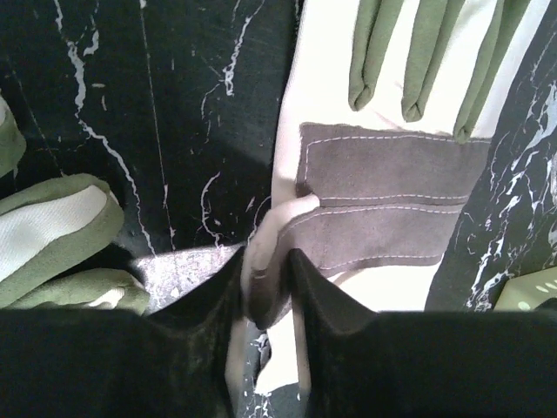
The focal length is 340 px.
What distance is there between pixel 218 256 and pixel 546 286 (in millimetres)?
295

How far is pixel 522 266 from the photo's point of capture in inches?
11.94

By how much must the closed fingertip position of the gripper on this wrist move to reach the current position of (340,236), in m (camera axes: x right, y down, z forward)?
(0.037, -0.006, 0.029)

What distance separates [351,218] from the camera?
0.18m

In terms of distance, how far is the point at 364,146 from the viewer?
0.16 m

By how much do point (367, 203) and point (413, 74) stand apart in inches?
2.55

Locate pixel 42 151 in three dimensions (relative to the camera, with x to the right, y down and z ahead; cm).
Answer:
(-7.4, -1.9, 10.8)

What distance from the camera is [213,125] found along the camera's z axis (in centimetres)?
12.9

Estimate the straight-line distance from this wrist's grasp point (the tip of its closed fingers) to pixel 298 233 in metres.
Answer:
0.02

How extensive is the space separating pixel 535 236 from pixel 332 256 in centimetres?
22.3

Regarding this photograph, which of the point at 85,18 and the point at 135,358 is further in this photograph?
the point at 85,18

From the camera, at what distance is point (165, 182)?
0.13 metres

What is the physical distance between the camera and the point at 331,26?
130 millimetres

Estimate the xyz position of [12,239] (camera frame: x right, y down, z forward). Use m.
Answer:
(-0.076, 0.008, 0.099)

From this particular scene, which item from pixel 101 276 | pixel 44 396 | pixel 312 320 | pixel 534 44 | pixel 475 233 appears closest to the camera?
pixel 44 396

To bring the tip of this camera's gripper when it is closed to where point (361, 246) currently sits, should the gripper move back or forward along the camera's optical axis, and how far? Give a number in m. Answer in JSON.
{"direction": "forward", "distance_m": 0.039}

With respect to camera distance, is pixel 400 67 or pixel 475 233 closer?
pixel 400 67

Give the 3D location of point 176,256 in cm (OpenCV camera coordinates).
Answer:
(-4.1, 1.9, 14.5)

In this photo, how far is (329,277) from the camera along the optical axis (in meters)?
0.18

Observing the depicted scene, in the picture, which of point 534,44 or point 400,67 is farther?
point 534,44

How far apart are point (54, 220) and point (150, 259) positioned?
0.145ft

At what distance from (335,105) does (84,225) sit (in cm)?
10.8

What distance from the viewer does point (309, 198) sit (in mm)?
159

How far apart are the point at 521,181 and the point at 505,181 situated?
0.02 metres

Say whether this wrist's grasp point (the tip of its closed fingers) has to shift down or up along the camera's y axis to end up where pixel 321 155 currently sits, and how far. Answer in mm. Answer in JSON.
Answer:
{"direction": "up", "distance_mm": 44}

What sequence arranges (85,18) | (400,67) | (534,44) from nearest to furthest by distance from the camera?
(85,18) → (400,67) → (534,44)

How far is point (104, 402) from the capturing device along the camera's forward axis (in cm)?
2.9
